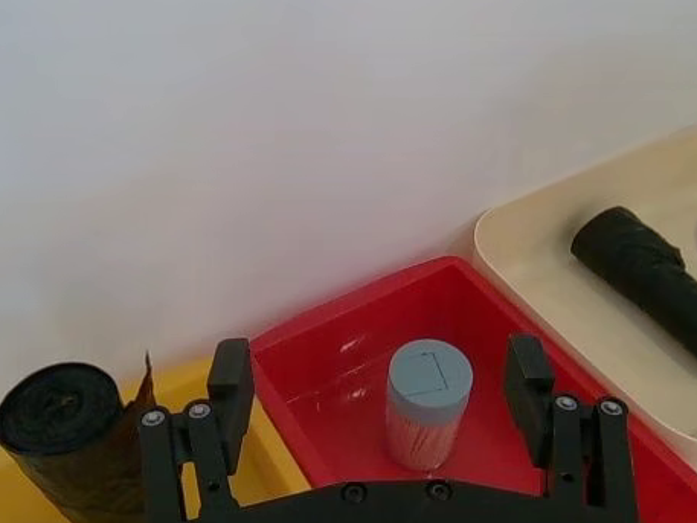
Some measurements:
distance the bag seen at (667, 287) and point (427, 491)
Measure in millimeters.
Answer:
436 mm
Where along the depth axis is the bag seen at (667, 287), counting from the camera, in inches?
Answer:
Roughly 18.5 in.
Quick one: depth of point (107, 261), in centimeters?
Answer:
Around 32.9 cm.
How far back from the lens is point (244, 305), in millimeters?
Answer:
I'd say 401 mm.
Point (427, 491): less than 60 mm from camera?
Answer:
no
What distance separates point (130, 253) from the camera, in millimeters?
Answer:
I'd estimate 334 mm.
